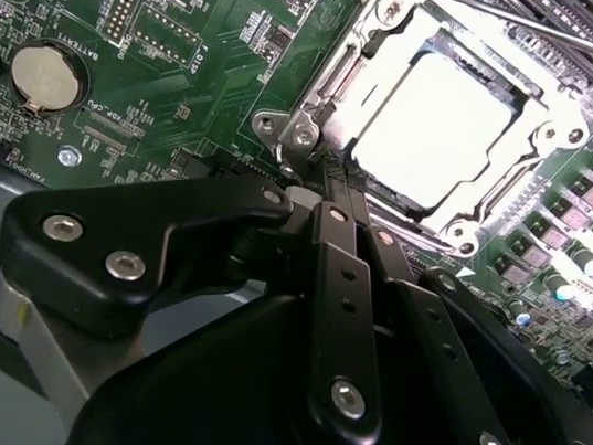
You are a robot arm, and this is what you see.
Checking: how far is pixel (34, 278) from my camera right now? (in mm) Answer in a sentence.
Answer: Judging by eye, pixel (34, 278) is 69 millimeters from the camera.
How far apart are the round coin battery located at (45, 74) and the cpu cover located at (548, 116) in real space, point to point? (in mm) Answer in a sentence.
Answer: The direct distance between the round coin battery located at (45, 74) and the cpu cover located at (548, 116) works out to 163 millimeters.
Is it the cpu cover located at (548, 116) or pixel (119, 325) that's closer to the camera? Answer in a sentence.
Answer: Weighing the cpu cover located at (548, 116) against pixel (119, 325) for camera distance, the nearer is pixel (119, 325).
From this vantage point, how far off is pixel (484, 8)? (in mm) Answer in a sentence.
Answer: Measured from the camera, pixel (484, 8) is 130 millimeters away.
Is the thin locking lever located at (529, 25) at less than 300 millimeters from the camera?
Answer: Yes
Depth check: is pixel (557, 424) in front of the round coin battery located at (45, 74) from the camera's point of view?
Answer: Yes
